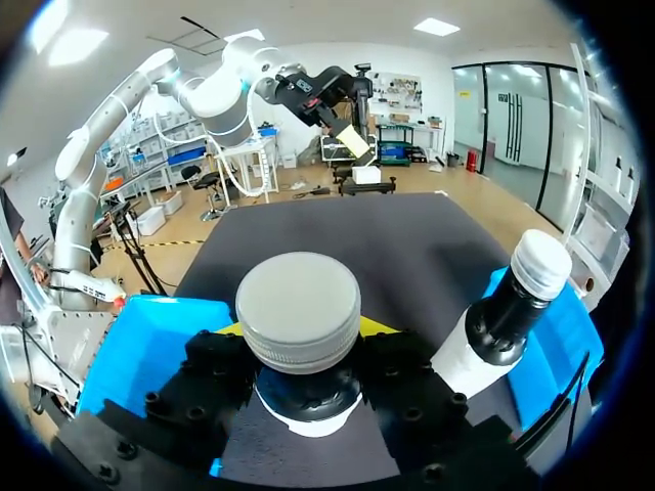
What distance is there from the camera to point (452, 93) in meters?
3.067

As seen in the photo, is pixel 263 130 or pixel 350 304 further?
pixel 263 130

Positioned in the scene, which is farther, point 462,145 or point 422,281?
point 462,145

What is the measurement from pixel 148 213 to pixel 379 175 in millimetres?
2894

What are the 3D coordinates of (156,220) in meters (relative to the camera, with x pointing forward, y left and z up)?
(2.161, 1.982, 0.236)

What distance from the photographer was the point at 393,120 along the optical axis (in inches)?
139.14

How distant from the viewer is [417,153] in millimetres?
3597

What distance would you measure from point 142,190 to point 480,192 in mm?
6227

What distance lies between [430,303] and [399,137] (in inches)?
161.21

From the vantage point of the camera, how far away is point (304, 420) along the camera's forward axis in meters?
0.078

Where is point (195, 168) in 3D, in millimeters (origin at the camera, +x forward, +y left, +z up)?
(2253, 1453, 867)

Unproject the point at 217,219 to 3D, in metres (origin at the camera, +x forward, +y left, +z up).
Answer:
(2.211, 1.076, 0.220)

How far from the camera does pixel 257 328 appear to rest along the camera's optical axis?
2.58 inches

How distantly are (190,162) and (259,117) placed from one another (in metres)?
1.600

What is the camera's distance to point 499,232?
1.616 meters

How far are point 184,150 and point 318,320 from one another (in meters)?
4.810

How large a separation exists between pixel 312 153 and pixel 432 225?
3.555m

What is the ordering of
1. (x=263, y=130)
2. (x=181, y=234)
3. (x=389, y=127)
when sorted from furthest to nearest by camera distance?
(x=389, y=127) → (x=263, y=130) → (x=181, y=234)

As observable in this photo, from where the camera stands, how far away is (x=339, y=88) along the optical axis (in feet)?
0.906

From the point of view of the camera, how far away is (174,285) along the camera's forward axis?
1.382 metres

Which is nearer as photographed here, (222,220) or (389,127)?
(222,220)

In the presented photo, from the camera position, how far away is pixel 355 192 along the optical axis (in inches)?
93.43

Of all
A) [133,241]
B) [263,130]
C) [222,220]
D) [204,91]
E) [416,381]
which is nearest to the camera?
[416,381]
